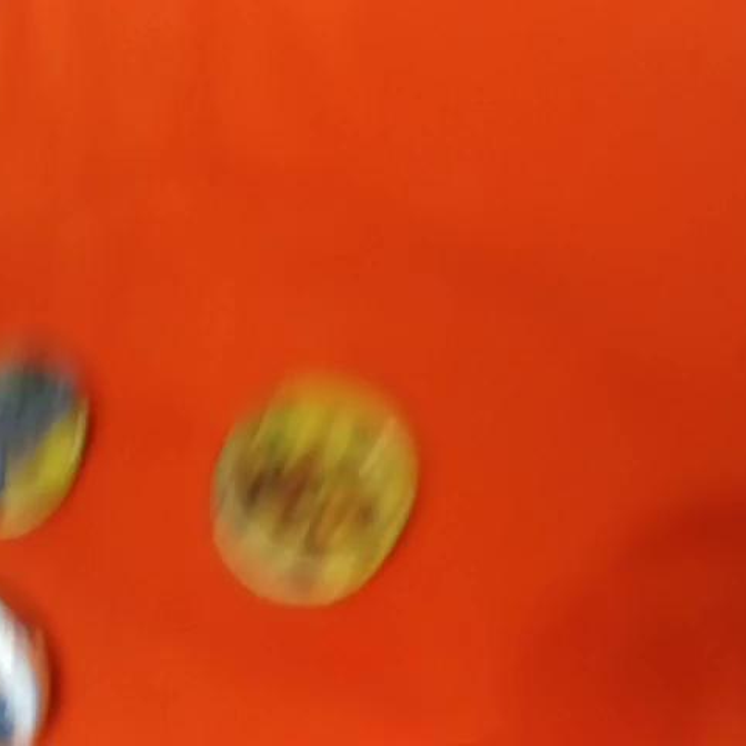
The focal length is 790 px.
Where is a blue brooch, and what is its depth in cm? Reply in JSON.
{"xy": [14, 448], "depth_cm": 17.2}
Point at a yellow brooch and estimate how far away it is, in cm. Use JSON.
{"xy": [313, 487], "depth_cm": 15.8}
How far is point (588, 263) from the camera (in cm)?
16.0
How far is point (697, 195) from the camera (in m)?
0.159
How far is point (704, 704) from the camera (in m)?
0.138
